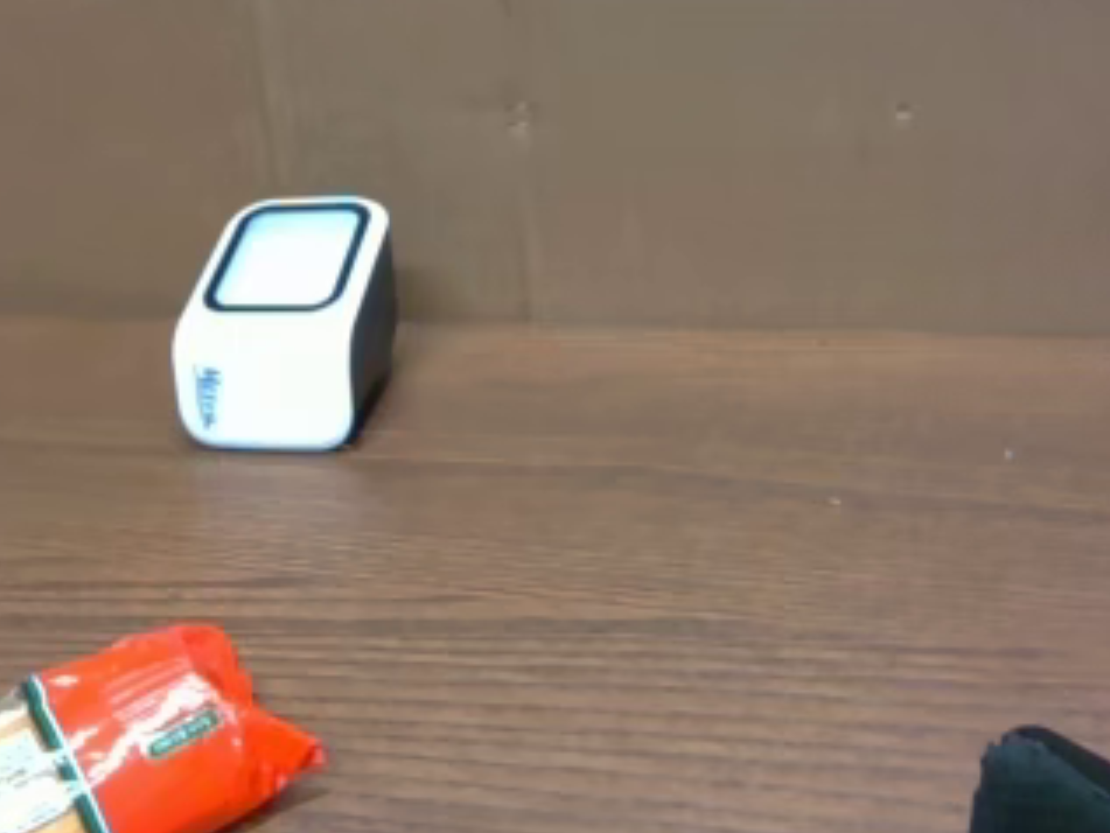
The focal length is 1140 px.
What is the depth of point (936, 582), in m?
0.406
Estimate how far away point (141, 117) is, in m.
0.692
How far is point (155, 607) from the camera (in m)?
0.442
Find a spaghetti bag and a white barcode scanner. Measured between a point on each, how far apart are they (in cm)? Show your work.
Spaghetti bag: at (103, 768), depth ≈ 31.7 cm
White barcode scanner: at (288, 313), depth ≈ 53.8 cm
Gap in the image plane ≈ 13.9 cm
Depth gap = 53.8 - 31.7 = 22.1 cm
Total distance = √(gap in the image plane² + depth gap²) = √(13.9² + 22.1²) = 26.1 cm
